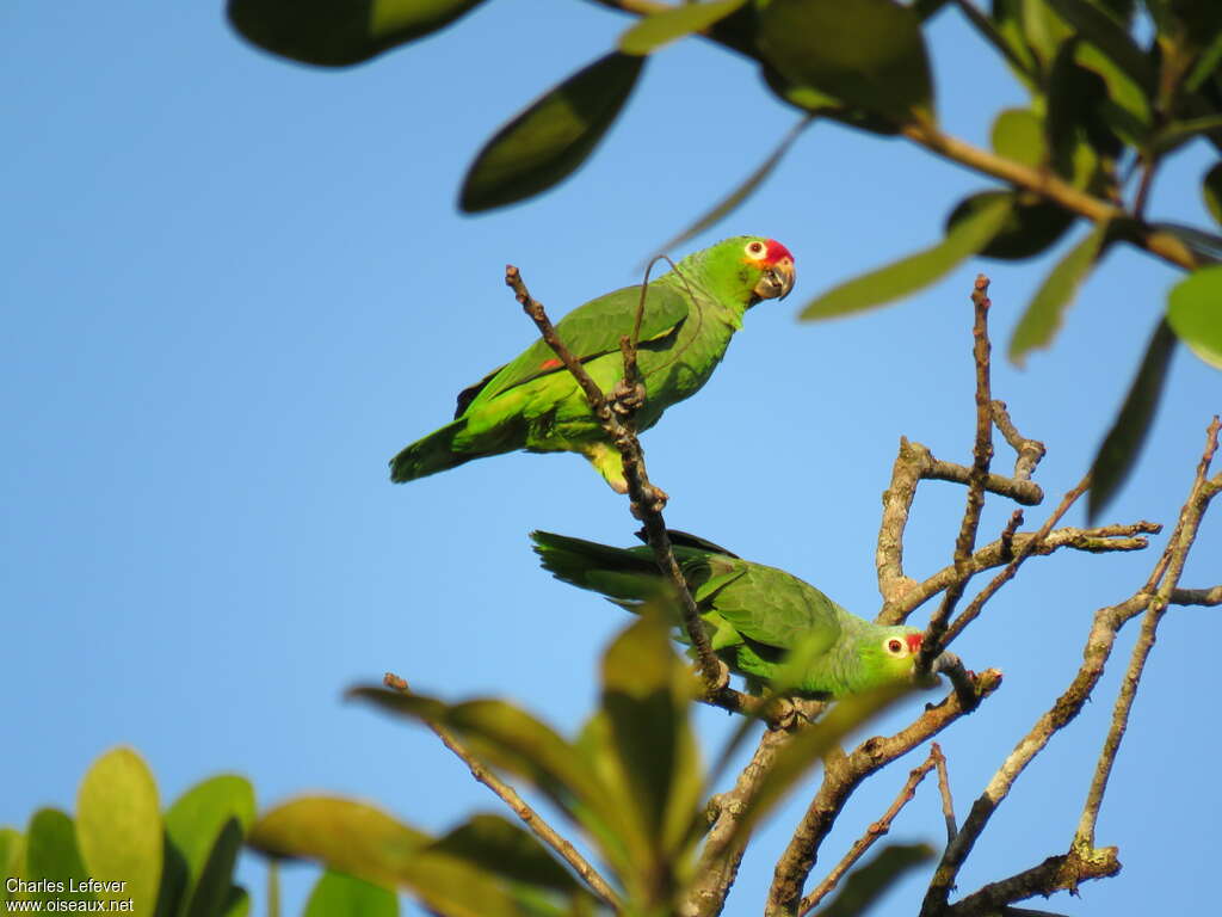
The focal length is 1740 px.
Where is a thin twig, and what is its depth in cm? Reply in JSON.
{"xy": [975, 479], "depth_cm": 122.6}
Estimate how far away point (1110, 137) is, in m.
0.82
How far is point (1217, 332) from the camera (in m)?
0.79
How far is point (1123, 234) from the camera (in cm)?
81.2
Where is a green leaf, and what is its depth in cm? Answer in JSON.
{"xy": [512, 750], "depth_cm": 79.1}
